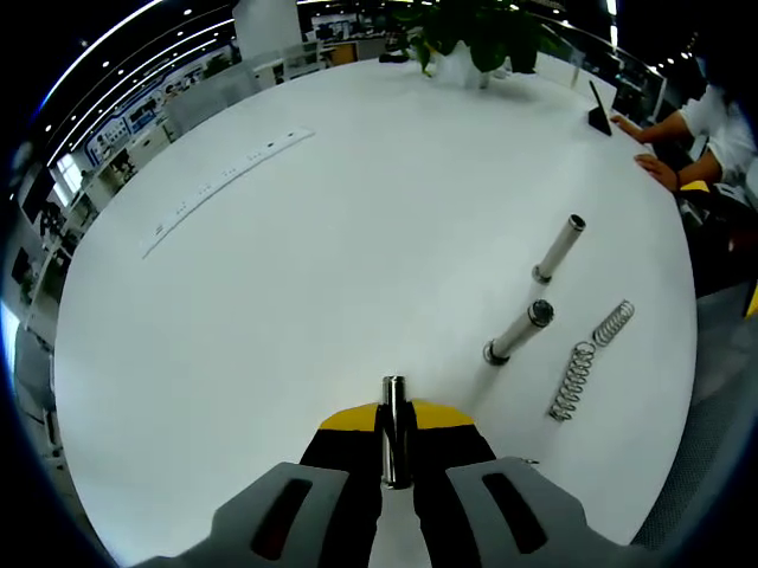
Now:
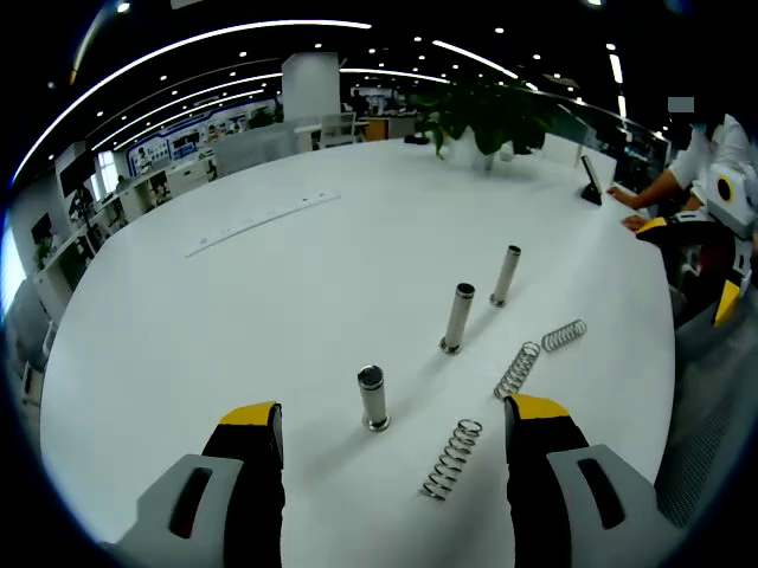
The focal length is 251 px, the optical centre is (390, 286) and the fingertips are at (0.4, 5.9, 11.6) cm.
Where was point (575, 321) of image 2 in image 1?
[621, 303]
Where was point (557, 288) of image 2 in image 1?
[596, 251]
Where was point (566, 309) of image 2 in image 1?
[606, 283]
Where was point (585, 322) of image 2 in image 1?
[631, 303]
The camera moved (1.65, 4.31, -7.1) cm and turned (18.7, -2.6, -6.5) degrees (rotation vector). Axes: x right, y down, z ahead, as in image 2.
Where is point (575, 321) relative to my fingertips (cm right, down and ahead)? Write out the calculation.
Match in image 1: (621, 303)
Lens distortion: large, but it mostly cancels out here
Corrected for the turn = (621, 303) rotated by (-18.7, 2.6, 6.5) degrees = (660, 425)
Disparity in y = 425 - 321 = 104 px
Pixels from centre = 425 - 286 = 139 px
Depth = (focal length · move down - pixels from centre · move ahead) / disparity = (251 · 4.31 - 139 · (-7.1)) / 104 = (1081.81 - (-986.9)) / 104 = 2068.71 / 104 = 19.9 cm
Right of the camera ≈ 18.4 cm
Down from the camera ≈ 3.5 cm
From the fingertips = (right, down, depth) - fingertips = (18.4, 3.5, 19.9) - (0.4, 5.9, 11.6) = (18.0, -2.4, 8.3) cm
Between the fingers? no
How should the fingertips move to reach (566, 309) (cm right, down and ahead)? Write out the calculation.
Match in image 1: (606, 283)
Lens distortion: large, but it mostly cancels out here
Corrected for the turn = (606, 283) rotated by (-18.7, 2.6, 6.5) degrees = (637, 398)
Disparity in y = 398 - 309 = 89 px
Pixels from centre = 398 - 286 = 112 px
Depth = (focal length · move down - pixels from centre · move ahead) / disparity = (251 · 4.31 - 112 · (-7.1)) / 89 = (1081.81 - (-795.2)) / 89 = 1877.01 / 89 = 21.1 cm
Right of the camera ≈ 18.1 cm
Down from the camera ≈ 2.3 cm
From the fingertips = (right, down, depth) - fingertips = (18.1, 2.3, 21.1) - (0.4, 5.9, 11.6) = (17.7, -3.6, 9.5) cm
Between the fingers? no
